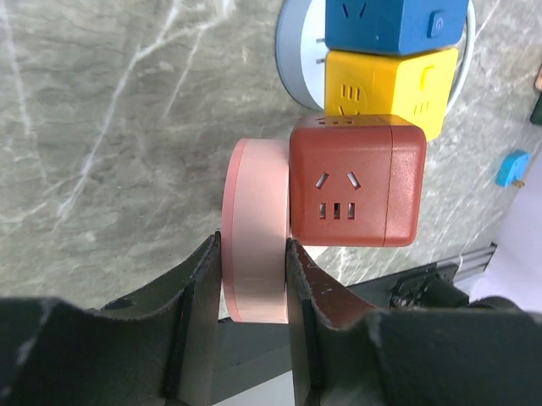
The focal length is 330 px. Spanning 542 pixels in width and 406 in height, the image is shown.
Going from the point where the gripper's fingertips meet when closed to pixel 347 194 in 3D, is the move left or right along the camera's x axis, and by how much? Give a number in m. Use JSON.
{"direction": "right", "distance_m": 0.039}

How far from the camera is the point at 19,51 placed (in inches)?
6.18

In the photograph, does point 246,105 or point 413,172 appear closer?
point 413,172

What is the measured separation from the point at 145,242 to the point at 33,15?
0.145m

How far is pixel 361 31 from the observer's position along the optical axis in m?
0.189

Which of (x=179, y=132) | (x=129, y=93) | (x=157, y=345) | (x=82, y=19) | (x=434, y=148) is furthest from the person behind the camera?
(x=434, y=148)

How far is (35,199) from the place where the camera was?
0.615 ft

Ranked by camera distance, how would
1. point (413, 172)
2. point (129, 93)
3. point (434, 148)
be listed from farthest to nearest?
point (434, 148) > point (129, 93) > point (413, 172)

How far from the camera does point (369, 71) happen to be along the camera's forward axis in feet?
0.639

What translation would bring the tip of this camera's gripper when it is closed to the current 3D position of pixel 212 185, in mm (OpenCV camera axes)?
(-37, -32, 102)

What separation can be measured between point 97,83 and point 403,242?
179 millimetres

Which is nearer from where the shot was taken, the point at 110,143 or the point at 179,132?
the point at 110,143

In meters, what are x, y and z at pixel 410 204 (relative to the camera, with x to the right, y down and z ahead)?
(0.060, 0.000, 0.142)

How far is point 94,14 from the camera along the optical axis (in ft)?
0.547

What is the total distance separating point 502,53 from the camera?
405mm

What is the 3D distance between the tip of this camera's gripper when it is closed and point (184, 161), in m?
0.107

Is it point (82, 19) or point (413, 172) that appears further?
point (82, 19)

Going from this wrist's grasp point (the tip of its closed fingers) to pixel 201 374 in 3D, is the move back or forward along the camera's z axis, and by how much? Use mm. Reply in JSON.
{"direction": "back", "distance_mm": 55}

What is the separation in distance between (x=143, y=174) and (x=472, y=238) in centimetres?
63.2

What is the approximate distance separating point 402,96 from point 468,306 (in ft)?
1.424

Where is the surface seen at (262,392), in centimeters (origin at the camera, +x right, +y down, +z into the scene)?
(-1.0, 23.9, 41.8)

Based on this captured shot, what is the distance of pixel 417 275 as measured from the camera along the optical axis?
0.535 metres

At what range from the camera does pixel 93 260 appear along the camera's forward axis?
223mm

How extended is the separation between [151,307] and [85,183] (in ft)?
0.515

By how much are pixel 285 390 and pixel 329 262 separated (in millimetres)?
204

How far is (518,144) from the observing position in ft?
1.851

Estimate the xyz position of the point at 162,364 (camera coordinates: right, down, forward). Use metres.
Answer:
(-0.020, 0.030, 0.062)
